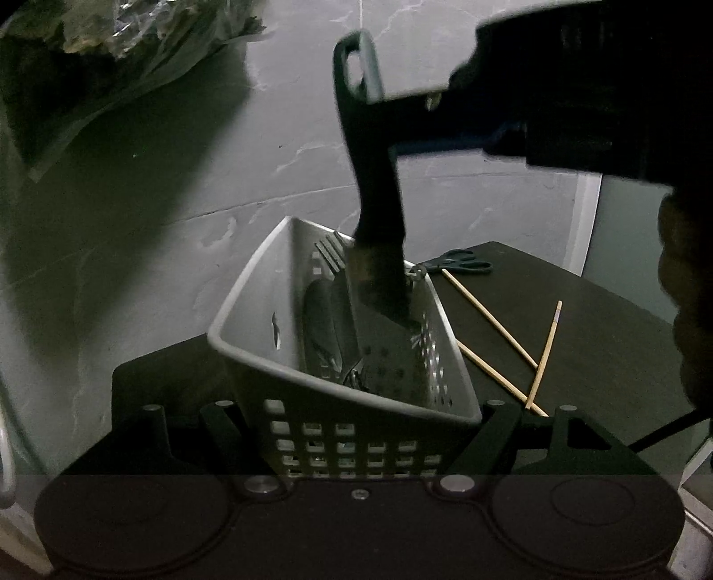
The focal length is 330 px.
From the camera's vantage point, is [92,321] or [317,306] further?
[92,321]

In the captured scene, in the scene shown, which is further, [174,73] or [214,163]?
[214,163]

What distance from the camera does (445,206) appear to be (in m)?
0.533

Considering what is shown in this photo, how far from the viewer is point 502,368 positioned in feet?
1.043

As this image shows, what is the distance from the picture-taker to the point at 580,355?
324mm

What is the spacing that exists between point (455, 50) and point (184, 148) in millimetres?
431

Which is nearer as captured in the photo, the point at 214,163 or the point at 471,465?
the point at 471,465

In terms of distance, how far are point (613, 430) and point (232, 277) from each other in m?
0.442

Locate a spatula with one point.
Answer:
(379, 188)

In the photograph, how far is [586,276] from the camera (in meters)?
0.953

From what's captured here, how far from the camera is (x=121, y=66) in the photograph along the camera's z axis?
129 millimetres

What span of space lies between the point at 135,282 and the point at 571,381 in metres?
0.481

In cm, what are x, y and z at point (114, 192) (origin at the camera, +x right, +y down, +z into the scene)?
(-25.1, -11.6, 25.9)

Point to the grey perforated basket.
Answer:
[250,290]

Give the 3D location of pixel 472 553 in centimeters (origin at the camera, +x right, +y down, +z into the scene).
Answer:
(1.7, 3.7, 3.8)

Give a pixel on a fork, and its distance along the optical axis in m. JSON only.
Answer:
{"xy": [332, 254], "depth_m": 0.185}

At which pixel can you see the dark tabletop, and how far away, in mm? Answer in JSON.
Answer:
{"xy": [602, 348], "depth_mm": 330}

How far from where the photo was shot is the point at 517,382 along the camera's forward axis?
0.980 feet

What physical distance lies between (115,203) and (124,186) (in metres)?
0.020

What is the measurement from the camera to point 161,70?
0.540 ft

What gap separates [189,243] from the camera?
33.3 cm
